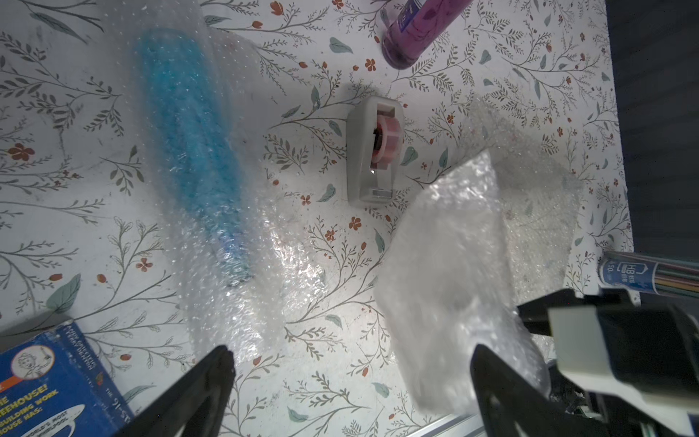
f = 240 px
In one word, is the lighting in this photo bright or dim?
Dim

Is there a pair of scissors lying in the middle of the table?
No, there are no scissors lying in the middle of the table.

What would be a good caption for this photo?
A gripper works above a patterned surface scattered with bubble wrap and packing supplies.

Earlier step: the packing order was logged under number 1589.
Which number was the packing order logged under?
Number 1589

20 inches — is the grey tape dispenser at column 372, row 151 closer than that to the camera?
yes

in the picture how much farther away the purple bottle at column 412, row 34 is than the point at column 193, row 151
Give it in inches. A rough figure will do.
3 inches, approximately.

